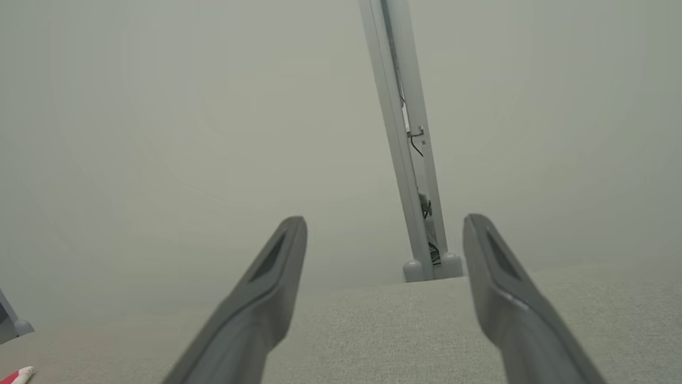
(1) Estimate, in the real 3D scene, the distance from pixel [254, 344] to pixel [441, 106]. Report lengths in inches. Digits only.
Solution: 24.5
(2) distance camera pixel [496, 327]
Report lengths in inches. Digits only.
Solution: 3.1
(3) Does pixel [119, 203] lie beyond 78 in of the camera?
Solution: no
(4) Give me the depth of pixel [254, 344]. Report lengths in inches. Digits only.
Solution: 2.9
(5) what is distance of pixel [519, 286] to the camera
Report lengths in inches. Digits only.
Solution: 3.0
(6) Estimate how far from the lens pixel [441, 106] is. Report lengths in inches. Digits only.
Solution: 25.3
